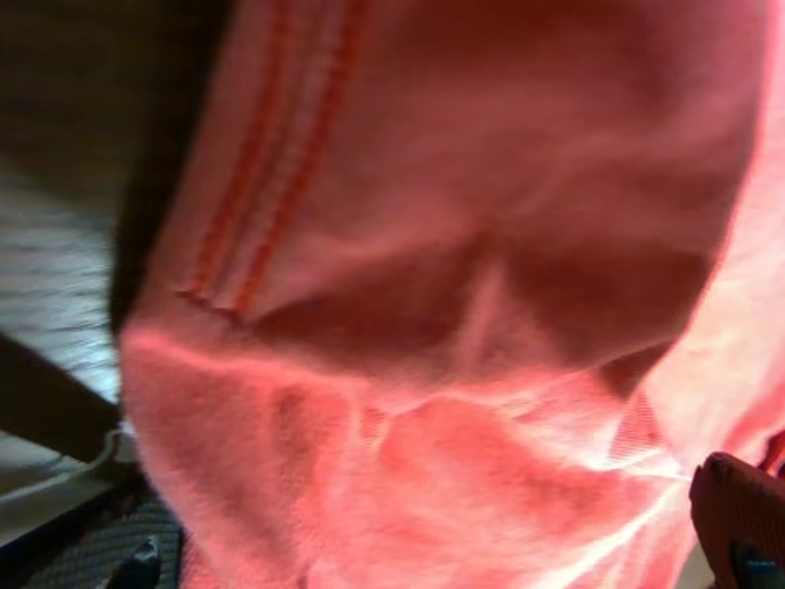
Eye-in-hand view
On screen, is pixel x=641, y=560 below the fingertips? Yes.
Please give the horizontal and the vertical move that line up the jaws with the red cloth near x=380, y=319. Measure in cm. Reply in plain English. Aligning the claw with the red cloth in the end effector's frame takes 0.8 cm left and 3.2 cm up.
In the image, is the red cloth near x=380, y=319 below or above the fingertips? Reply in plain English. The red cloth near x=380, y=319 appears above the fingertips in the image.
